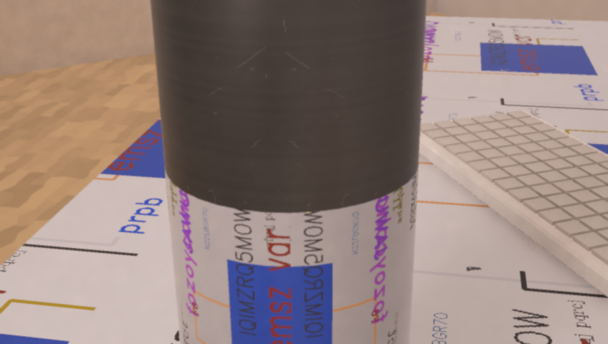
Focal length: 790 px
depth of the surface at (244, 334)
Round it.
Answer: roughly 0.26 metres
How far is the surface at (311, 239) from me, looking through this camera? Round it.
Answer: roughly 0.24 metres
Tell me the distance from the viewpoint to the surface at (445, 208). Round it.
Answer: roughly 0.59 metres
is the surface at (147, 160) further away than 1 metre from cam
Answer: no
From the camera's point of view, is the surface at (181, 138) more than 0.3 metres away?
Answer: no
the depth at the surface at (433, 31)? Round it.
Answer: roughly 1.12 metres
